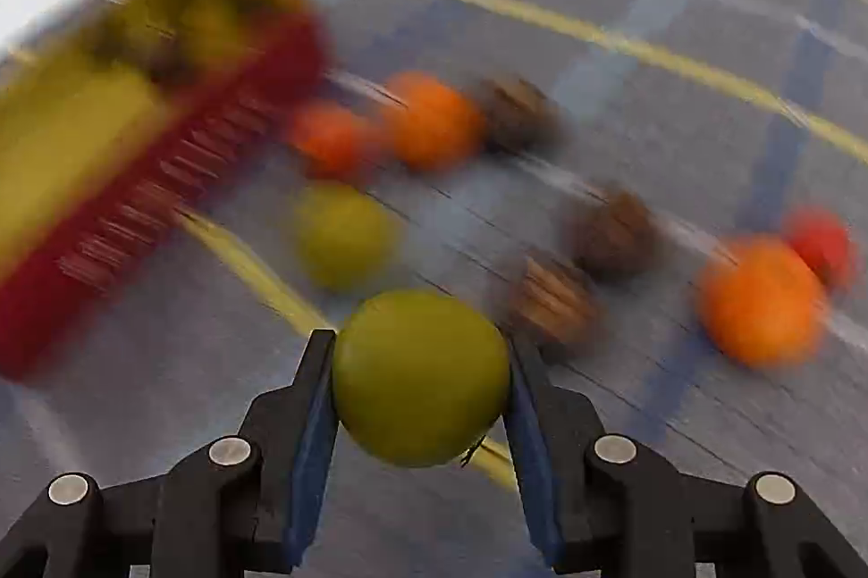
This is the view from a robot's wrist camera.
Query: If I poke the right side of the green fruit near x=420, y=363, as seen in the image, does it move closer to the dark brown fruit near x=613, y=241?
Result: no
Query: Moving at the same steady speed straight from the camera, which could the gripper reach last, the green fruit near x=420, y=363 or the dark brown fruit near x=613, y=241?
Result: the dark brown fruit
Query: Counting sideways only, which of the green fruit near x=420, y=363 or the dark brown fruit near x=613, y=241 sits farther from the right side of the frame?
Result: the green fruit
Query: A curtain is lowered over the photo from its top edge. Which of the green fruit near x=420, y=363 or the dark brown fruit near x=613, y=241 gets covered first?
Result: the dark brown fruit
